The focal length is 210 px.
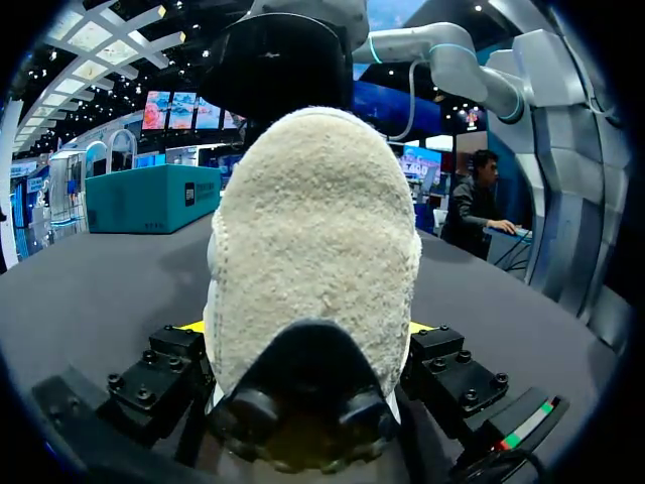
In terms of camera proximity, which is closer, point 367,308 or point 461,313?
point 367,308

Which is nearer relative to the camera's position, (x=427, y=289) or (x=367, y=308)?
(x=367, y=308)

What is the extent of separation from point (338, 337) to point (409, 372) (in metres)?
0.05

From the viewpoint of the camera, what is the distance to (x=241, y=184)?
2.14 inches

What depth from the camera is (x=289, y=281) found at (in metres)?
0.05

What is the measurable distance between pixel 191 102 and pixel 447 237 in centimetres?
597.5

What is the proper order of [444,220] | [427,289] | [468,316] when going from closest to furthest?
[468,316]
[427,289]
[444,220]

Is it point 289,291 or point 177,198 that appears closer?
point 289,291

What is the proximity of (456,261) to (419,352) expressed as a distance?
314 mm

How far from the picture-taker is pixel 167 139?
4009 millimetres

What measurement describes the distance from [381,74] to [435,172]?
3606 millimetres

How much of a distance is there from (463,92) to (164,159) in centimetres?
592.6

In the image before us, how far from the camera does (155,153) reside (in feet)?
13.12

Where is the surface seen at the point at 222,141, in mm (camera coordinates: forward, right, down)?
(4495, -2317, -2461)

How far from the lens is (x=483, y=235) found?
990 mm

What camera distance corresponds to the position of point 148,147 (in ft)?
12.65

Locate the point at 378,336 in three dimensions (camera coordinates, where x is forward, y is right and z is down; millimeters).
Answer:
(51, 17, 25)

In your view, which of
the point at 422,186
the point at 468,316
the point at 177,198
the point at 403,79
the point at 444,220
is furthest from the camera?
the point at 403,79

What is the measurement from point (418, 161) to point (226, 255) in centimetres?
289.4

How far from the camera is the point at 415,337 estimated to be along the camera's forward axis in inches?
2.84

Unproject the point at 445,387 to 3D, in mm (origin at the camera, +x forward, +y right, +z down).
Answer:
(43, 38, 43)

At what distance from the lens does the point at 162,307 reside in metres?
0.15

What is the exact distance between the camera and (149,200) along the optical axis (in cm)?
32.6
